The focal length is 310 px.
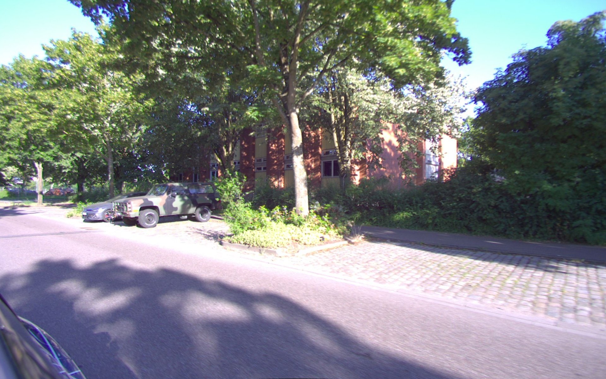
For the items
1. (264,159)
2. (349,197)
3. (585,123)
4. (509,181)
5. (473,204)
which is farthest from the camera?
(264,159)

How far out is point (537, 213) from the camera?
937 cm

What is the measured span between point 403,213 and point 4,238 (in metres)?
14.4

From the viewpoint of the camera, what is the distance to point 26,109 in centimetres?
1751

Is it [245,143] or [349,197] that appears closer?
[349,197]

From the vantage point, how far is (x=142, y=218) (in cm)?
1335

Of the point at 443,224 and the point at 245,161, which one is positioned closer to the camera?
the point at 443,224

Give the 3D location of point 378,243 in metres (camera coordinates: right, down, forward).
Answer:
(2.48, 1.64, 9.73)

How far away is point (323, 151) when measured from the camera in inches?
1077

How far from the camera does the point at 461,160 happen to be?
44.4 meters

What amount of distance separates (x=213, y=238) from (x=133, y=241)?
271cm

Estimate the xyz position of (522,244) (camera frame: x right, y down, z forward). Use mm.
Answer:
(6446, 1566, 9073)

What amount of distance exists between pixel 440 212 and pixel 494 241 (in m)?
2.27

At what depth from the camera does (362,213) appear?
559 inches

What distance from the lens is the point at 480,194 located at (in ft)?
34.9

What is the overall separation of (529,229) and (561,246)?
3.24 feet

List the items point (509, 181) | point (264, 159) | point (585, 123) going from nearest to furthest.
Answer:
point (585, 123), point (509, 181), point (264, 159)

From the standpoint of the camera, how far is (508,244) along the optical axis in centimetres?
920

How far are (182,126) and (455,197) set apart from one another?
16713 mm

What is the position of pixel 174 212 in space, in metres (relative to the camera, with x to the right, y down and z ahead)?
(-5.65, 1.05, 14.36)

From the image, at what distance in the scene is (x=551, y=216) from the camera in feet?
30.1

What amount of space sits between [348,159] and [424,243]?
10.1 m

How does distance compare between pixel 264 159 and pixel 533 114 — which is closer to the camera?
pixel 533 114
